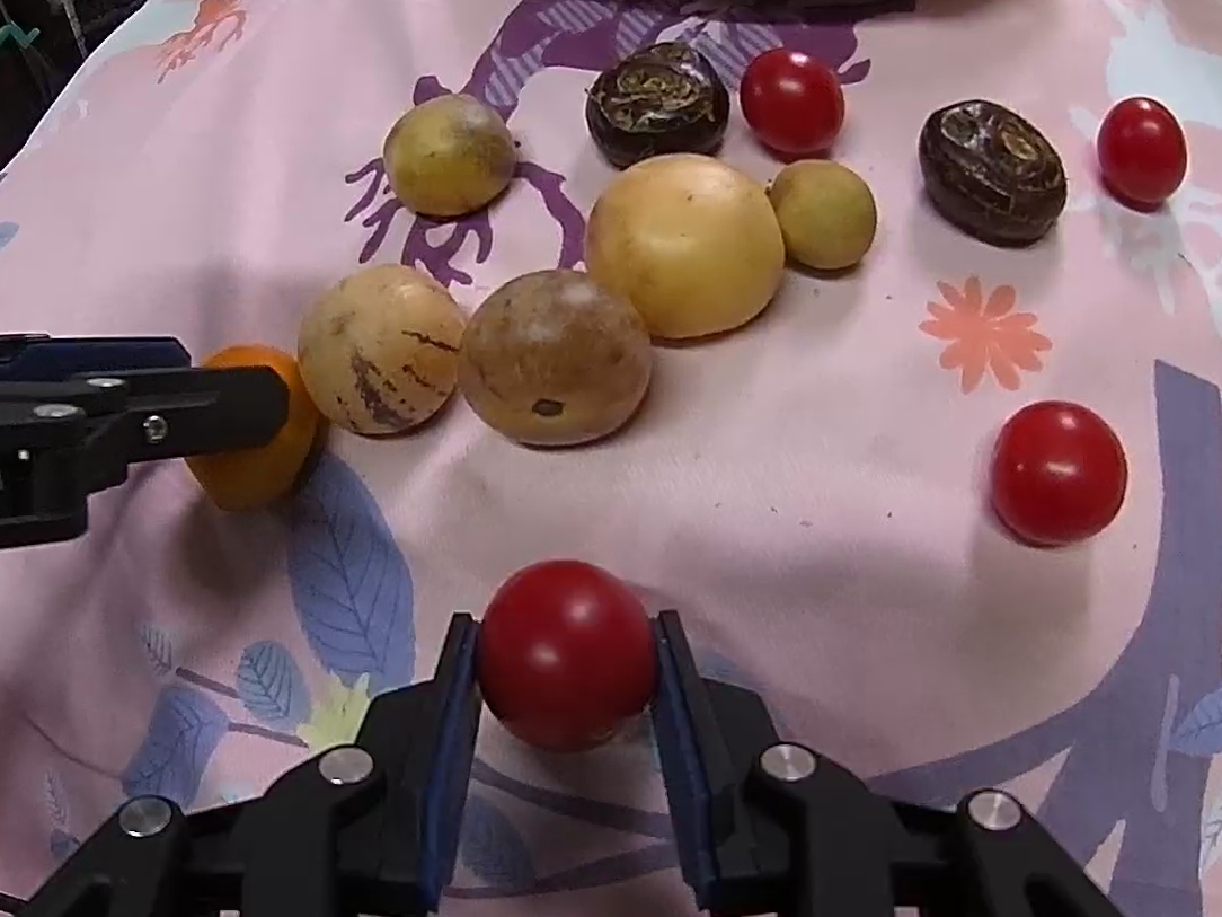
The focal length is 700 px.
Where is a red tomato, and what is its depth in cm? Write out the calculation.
Location: (563, 635)
Edge pixels: (558, 561), (572, 750)
Size in the image = √((572 − 558)² + (750 − 561)²) = 190 px
Actual size ≈ 3.1 cm
Distance from the camera = focal length × actual size / size in the image = 700 × 3.1 / 190 = 11.4 cm
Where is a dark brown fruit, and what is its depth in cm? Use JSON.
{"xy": [994, 176], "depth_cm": 13.9}
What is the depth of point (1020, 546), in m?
0.124
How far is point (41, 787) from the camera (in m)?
0.159
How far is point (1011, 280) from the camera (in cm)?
14.7
